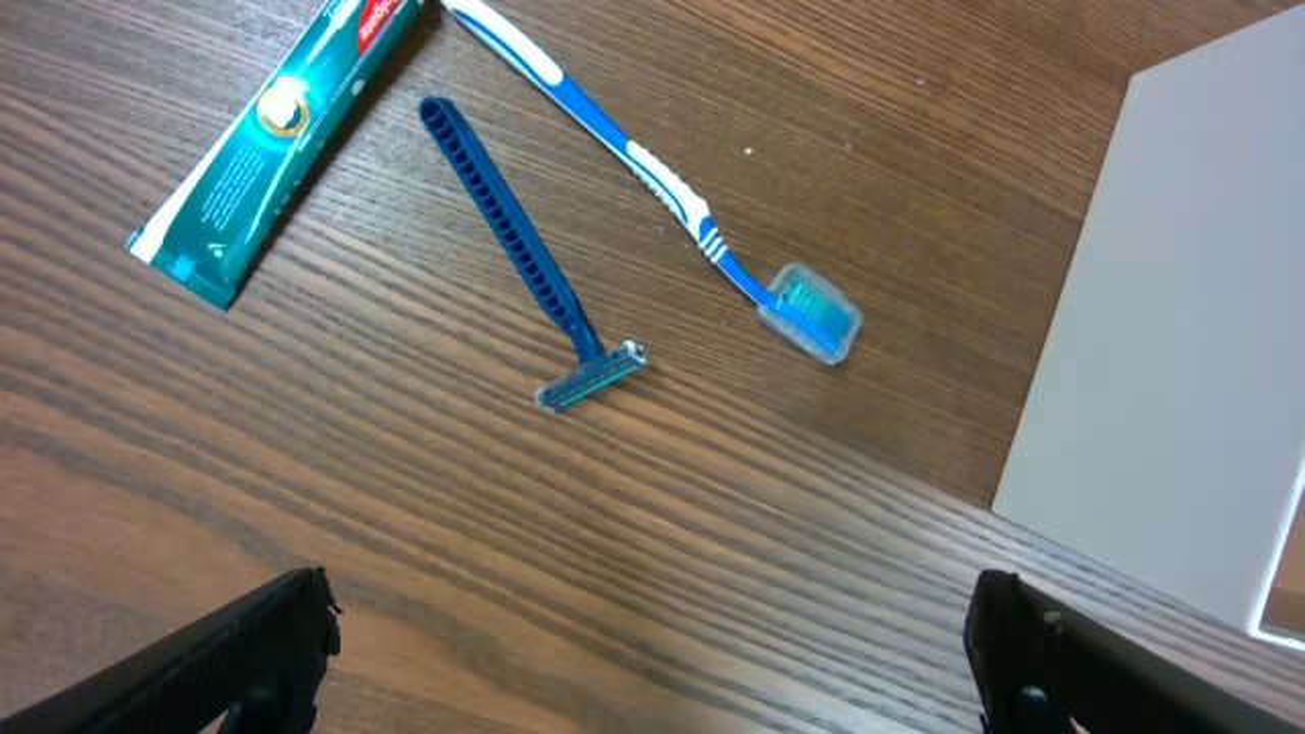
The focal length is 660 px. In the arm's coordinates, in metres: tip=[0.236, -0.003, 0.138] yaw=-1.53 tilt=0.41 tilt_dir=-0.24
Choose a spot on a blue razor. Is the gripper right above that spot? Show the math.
Blue razor: pixel (604, 368)
Where the gripper would land: (603, 432)
Error right in the image ≈ -0.001 m
Error up in the image ≈ 0.025 m
Image right, in the arm's axes = (cos(yaw), sin(yaw)) = (cos(-1.53), sin(-1.53)) = (0.041, -0.999)
Image up, in the arm's axes = (-sin(yaw), cos(yaw)) = (0.999, 0.041)
Move = error right × image right + error up × image up = -0.001 × (0.041, -0.999) + 0.025 × (0.999, 0.041) = (0.025, 0.002) m
Goal = tip + move = (0.236, -0.003) + (0.025, 0.002) = (0.261, -0.001) m
Length of the move = √(0.025² + 0.002²) = 0.025 m
Lined up (within 0.02 m)? 0.025 ≥ 0.02, so no
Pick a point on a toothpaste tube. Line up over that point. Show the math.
Toothpaste tube: pixel (200, 235)
Where the gripper would land: (603, 432)
Error right in the image ≈ -0.132 m
Error up in the image ≈ 0.068 m
Image right, in the arm's axes = (cos(yaw), sin(yaw)) = (cos(-1.53), sin(-1.53)) = (0.041, -0.999)
Image up, in the arm's axes = (-sin(yaw), cos(yaw)) = (0.999, 0.041)
Move = error right × image right + error up × image up = -0.132 × (0.041, -0.999) + 0.068 × (0.999, 0.041) = (0.063, 0.135) m
Goal = tip + move = (0.236, -0.003) + (0.063, 0.135) = (0.299, 0.132) m
Length of the move = √(0.063² + 0.135²) = 0.149 m
Lined up before the move (within 0.02 m)? 0.149 ≥ 0.02, so no
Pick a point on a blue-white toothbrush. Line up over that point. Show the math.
Blue-white toothbrush: pixel (804, 306)
Where the gripper would land: (603, 432)
Error right in the image ≈ 0.072 m
Error up in the image ≈ 0.047 m
Image right, in the arm's axes = (cos(yaw), sin(yaw)) = (cos(-1.53), sin(-1.53)) = (0.041, -0.999)
Image up, in the arm's axes = (-sin(yaw), cos(yaw)) = (0.999, 0.041)
Move = error right × image right + error up × image up = 0.072 × (0.041, -0.999) + 0.047 × (0.999, 0.041) = (0.050, -0.070) m
Goal = tip + move = (0.236, -0.003) + (0.050, -0.070) = (0.286, -0.073) m
Length of the move = √(0.050² + (-0.070)²) = 0.086 m
Lined up before the move (within 0.02 m)? 0.086 ≥ 0.02, so no
